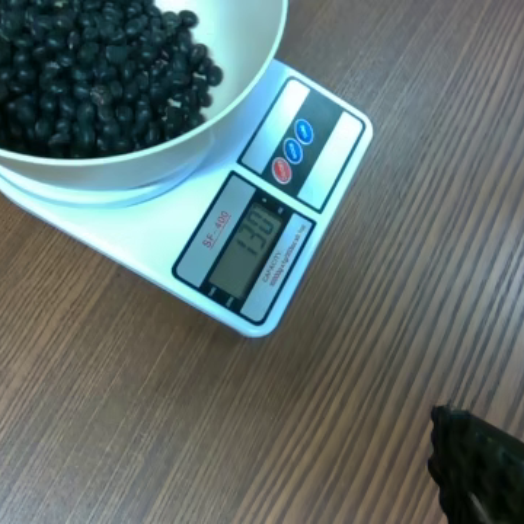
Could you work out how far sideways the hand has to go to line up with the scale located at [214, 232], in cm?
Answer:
0.3 cm left
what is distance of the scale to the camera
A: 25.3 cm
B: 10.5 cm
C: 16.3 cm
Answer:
A
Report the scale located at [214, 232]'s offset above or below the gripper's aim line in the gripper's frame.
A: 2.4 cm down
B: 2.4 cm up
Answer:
A
